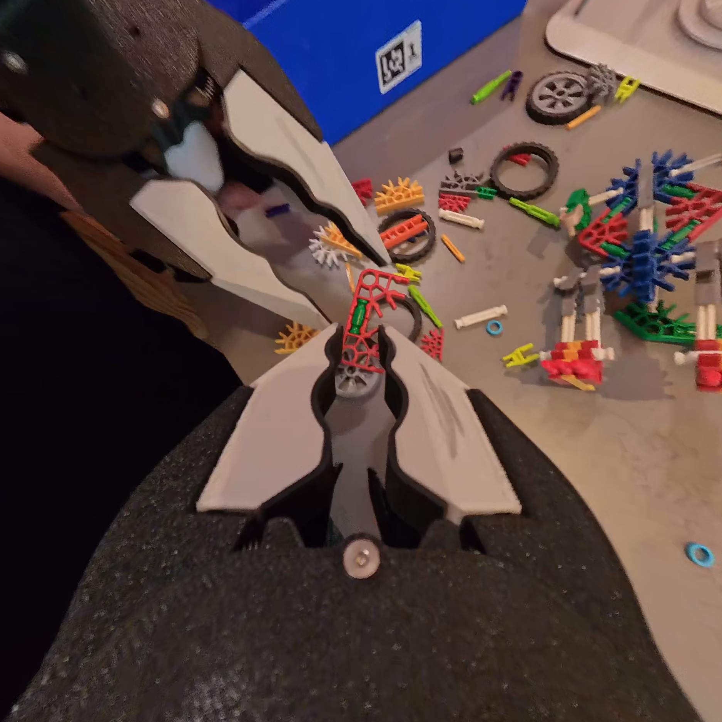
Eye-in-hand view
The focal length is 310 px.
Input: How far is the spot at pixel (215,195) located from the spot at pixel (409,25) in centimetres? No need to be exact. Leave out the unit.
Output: 20
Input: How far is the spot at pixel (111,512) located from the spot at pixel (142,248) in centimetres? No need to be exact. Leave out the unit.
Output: 13
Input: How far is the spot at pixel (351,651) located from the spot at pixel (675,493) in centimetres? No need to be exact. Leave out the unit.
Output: 21
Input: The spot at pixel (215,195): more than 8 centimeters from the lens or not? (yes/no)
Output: Yes
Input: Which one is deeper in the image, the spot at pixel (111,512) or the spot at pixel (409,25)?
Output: spot at pixel (409,25)
